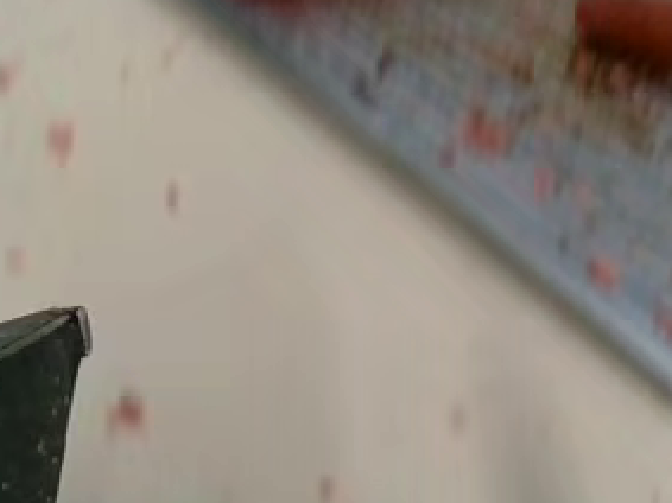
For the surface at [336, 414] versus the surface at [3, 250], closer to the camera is the surface at [336, 414].
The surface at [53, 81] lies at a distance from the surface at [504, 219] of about 14.4 cm.
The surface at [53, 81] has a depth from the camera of 28.5 cm.
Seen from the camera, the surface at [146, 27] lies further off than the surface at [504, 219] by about 7.2 cm.
